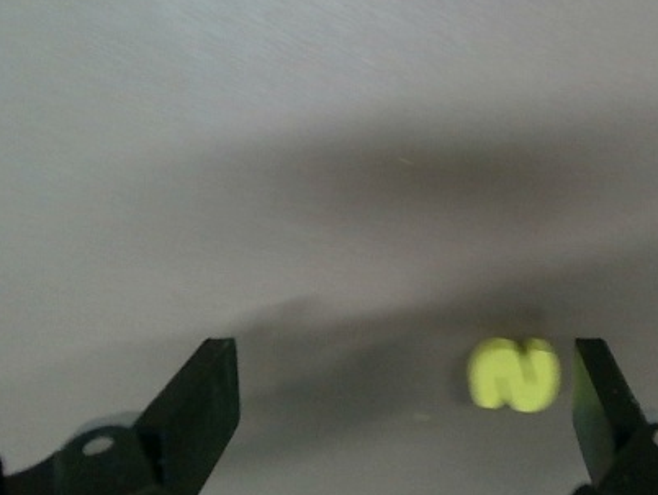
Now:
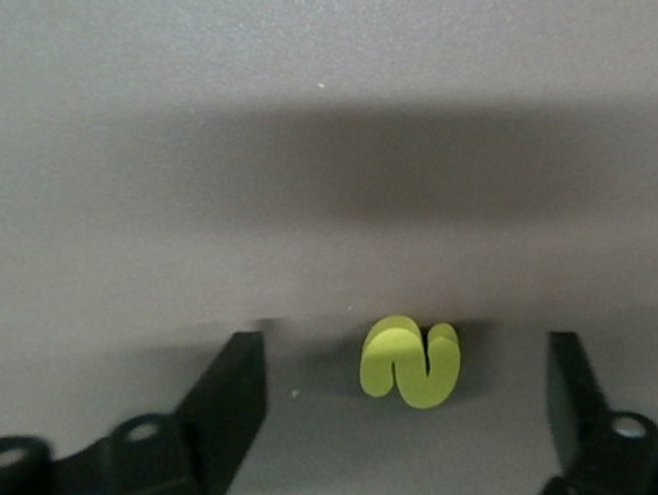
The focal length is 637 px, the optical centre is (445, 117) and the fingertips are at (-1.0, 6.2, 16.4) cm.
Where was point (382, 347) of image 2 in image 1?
[485, 363]
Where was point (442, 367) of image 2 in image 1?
[542, 377]
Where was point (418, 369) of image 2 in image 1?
[519, 380]
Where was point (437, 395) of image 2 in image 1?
[540, 400]
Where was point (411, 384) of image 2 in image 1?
[516, 393]
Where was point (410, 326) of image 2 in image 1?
[509, 346]
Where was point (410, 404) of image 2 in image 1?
[516, 409]
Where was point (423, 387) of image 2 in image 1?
[526, 394]
